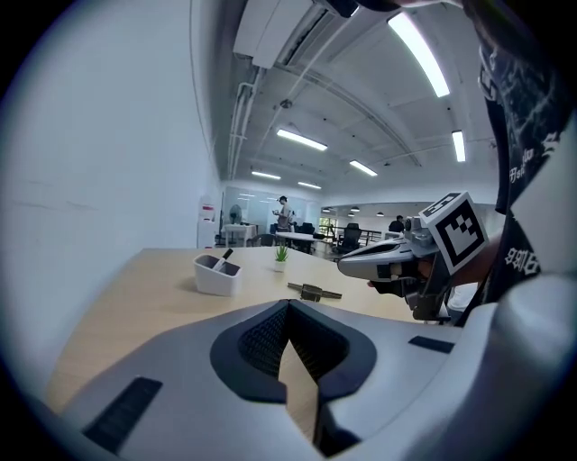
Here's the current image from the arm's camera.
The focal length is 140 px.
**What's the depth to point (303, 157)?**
approx. 4813 mm

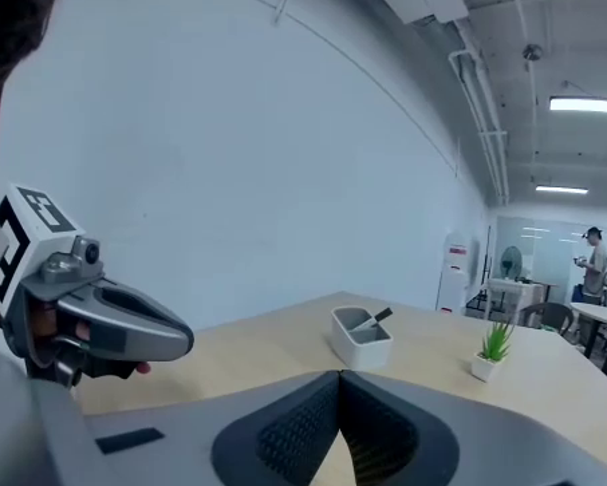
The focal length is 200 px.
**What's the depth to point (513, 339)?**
approx. 373 mm

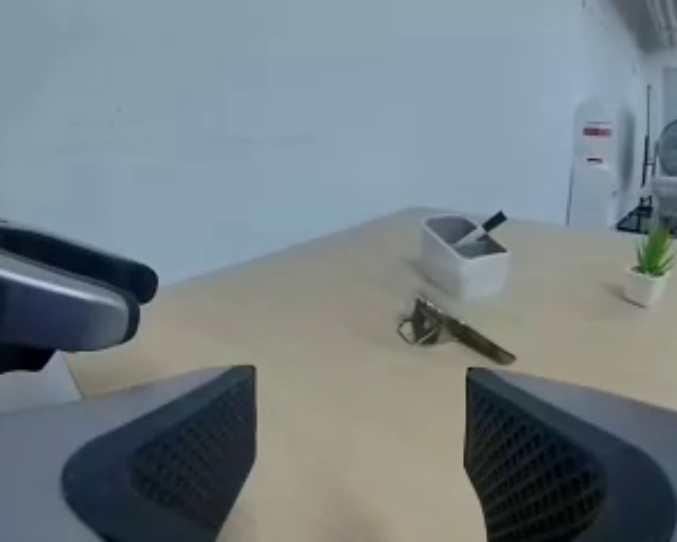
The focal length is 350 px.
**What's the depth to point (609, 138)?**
approx. 1943 mm

